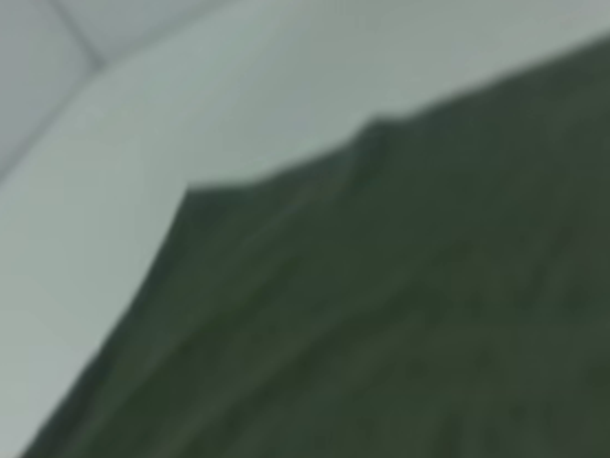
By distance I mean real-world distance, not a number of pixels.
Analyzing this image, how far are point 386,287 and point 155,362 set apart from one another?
12.2 cm

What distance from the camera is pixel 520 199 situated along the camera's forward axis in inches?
20.15

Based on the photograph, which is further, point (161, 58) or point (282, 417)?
point (161, 58)

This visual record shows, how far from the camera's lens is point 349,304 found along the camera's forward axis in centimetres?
52.3

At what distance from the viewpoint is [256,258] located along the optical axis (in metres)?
0.61

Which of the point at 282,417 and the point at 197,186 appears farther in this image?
the point at 197,186

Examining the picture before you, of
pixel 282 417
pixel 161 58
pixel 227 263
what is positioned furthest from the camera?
pixel 161 58

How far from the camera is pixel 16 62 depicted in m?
1.13

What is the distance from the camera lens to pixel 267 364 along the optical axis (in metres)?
0.52

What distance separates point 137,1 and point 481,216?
2.269ft

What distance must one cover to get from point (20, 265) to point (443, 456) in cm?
50.6

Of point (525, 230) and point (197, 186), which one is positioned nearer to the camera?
point (525, 230)

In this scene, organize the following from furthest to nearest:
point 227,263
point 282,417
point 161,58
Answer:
point 161,58, point 227,263, point 282,417

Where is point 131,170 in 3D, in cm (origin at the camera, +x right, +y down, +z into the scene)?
(-11.6, -3.9, 88.4)

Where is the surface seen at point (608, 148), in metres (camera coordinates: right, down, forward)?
(0.111, -0.029, 0.504)

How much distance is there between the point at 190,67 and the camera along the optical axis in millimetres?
1018

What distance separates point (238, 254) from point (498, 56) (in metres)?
0.16

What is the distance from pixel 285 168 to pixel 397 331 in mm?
210

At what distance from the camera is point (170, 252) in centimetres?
67.9

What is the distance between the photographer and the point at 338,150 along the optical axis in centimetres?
65.5

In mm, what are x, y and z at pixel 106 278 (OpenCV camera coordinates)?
(-110, 28, 735)

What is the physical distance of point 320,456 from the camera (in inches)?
17.66

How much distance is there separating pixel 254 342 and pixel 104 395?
85 mm
